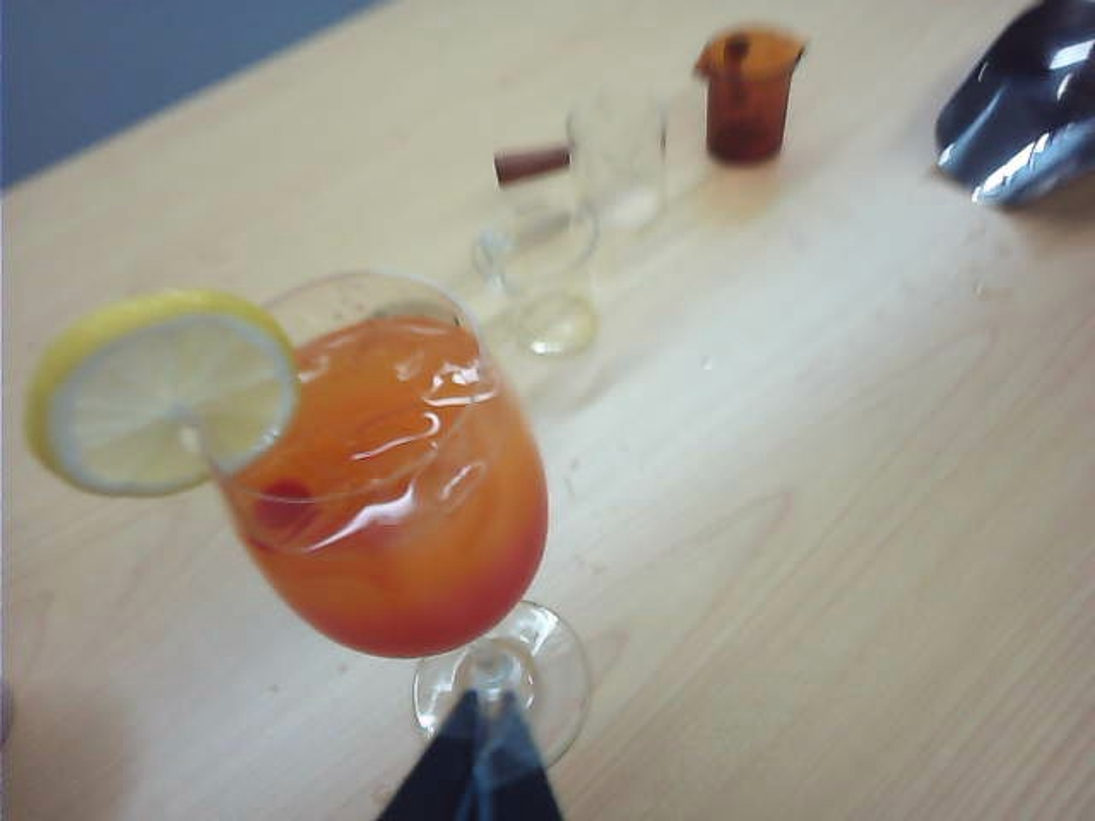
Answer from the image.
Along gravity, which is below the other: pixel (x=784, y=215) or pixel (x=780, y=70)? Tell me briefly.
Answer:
The one that's lower is pixel (x=784, y=215).
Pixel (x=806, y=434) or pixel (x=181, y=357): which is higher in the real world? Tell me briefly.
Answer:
The one that's higher is pixel (x=181, y=357).
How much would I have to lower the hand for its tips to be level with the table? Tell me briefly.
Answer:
The fingertips are 228 millimetres off the table.
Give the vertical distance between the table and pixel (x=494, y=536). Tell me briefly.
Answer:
Pixel (x=494, y=536) is 165 millimetres above the table.
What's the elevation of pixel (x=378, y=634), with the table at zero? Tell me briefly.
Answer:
Relative to the table, the height of pixel (x=378, y=634) is 152 millimetres.
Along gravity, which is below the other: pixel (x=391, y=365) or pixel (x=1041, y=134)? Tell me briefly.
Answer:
Of pixel (x=391, y=365) and pixel (x=1041, y=134), pixel (x=1041, y=134) is lower.
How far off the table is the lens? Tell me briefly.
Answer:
The camera is 325 millimetres above the table.
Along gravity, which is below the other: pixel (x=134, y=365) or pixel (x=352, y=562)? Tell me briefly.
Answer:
The one that's lower is pixel (x=352, y=562).
